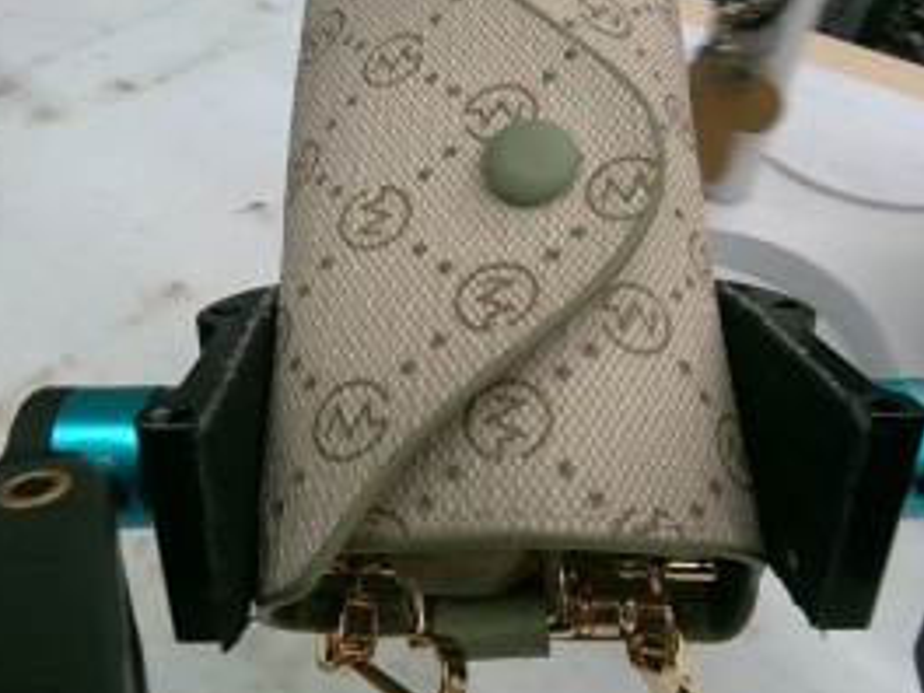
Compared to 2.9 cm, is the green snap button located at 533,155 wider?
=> no
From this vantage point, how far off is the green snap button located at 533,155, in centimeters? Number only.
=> 9.0
